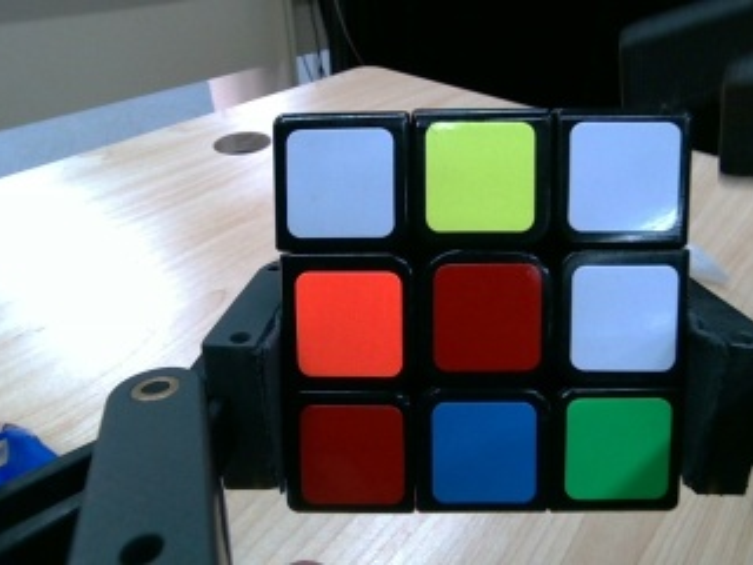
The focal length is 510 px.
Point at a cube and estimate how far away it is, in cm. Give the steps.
Location: (478, 314)
Edges: (283, 309), (685, 309)
Apparent size = 685 − 283 = 402 px
Physical size ≈ 5.9 cm
Depth = focal length × physical size ÷ apparent size = 510 × 5.9 ÷ 402 = 7.5 cm
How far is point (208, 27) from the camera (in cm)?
155.2
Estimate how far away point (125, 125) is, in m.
1.50
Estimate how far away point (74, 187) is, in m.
0.38
